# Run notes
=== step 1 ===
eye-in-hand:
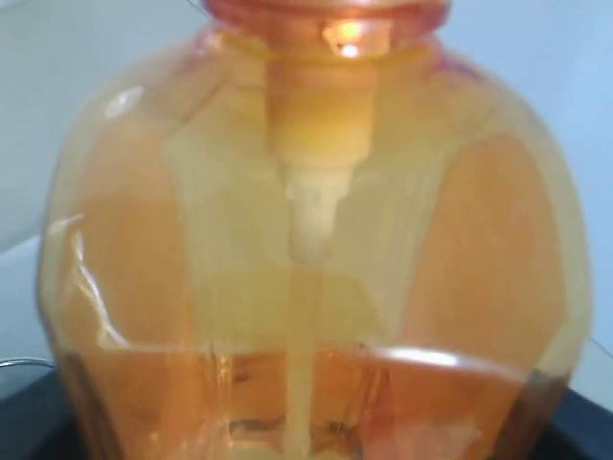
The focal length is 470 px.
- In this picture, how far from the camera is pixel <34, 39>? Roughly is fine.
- 818 millimetres
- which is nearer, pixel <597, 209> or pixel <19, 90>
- pixel <597, 209>
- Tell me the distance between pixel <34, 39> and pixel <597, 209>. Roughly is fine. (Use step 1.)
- 874 millimetres
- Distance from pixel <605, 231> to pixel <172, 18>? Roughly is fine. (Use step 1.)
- 737 millimetres
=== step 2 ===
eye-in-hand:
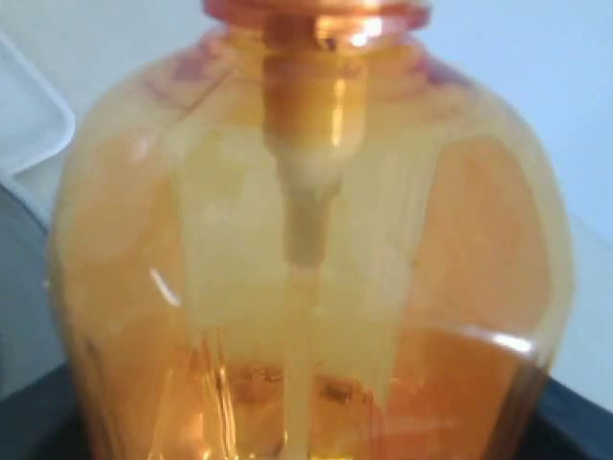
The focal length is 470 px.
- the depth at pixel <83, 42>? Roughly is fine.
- 397 millimetres
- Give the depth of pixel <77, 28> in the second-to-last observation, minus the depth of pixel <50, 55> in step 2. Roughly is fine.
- 455 millimetres
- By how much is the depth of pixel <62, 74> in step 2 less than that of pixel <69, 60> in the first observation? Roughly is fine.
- 405 millimetres
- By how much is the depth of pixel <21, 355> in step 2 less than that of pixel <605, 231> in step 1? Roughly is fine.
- 170 millimetres
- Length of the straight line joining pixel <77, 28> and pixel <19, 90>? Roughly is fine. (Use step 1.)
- 170 millimetres
